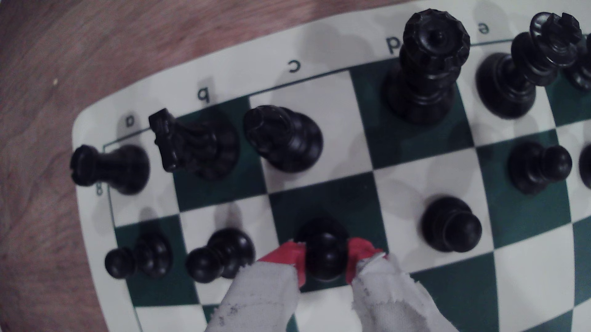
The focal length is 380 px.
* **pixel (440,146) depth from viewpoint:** 124 millimeters
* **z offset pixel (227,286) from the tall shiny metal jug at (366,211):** tall shiny metal jug not visible
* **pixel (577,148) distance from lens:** 113 millimeters
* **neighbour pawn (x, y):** (450,225)
